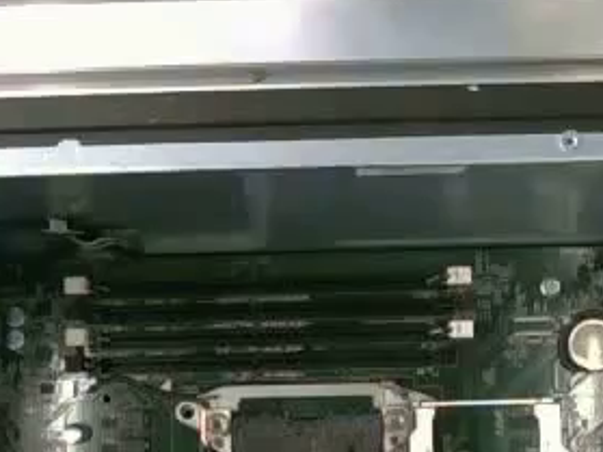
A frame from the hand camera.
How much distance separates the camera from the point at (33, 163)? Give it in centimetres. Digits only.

20.0

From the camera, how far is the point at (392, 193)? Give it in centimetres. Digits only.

26.8

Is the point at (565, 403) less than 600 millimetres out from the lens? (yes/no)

yes

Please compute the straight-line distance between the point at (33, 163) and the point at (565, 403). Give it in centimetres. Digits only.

23.2

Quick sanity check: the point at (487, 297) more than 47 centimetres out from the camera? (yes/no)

no

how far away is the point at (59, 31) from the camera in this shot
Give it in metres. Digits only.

0.392

